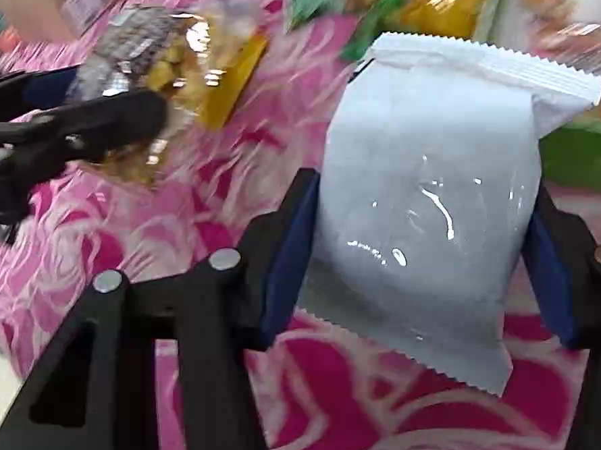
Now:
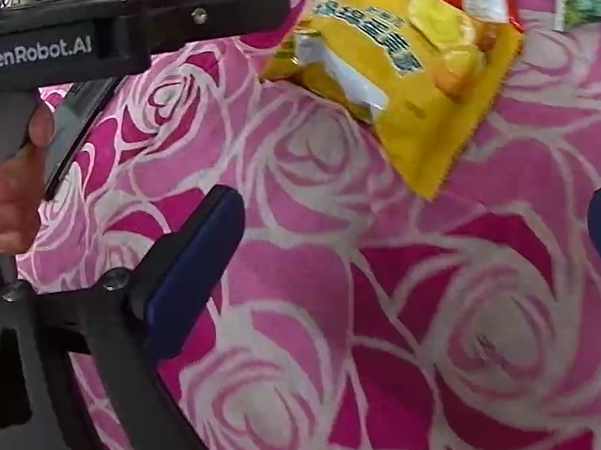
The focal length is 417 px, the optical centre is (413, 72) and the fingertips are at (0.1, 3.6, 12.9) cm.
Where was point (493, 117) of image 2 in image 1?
[250, 86]
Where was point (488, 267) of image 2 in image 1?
[251, 157]
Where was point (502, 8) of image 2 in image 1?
[250, 28]
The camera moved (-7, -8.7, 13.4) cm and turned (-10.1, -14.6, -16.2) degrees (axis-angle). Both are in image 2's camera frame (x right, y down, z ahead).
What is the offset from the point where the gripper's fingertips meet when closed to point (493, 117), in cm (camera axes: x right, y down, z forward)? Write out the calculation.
Match in image 1: (250, 86)
Lens distortion: small
Corrected for the turn = (250, 86) rotated by (10.1, 14.6, 16.2) degrees = (373, -16)
Parallax in y = -16 - 117 = -133 px
Pixels from centre = -16 - 72 = -88 px
Depth = (focal length * move down - pixels from centre * move ahead) / parallax = (417 * (-8.7) - (-88) * 13.4) / (-133) = (-3627.9 - (-1179.2)) / (-133) = -2448.7 / (-133) = 18.4 cm
Right of the camera = (x - centre x) * depth / focal length = (493 - 413) * 18.4 / 417 = 3.5 cm
Down from the camera = (y - centre y) * depth / focal length = (117 - 72) * 18.4 / 417 = 2.0 cm
Offset = (right, down, depth) - fingertips = (3.5, 2.0, 18.4) - (0.1, 3.6, 12.9) = (3.4, -1.6, 5.5) cm
Between the fingers? no
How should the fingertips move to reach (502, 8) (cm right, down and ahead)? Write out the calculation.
Match in image 1: (250, 28)
Lens distortion: too large to triangulate
Estimated depth: about 19.8 cm
Right of the camera: about 4.4 cm
Down from the camera: about -3.1 cm
Offset = (right, down, depth) - fingertips = (4.4, -3.1, 19.8) - (0.1, 3.6, 12.9) = (4.3, -6.7, 6.9) cm
Between the fingers? no
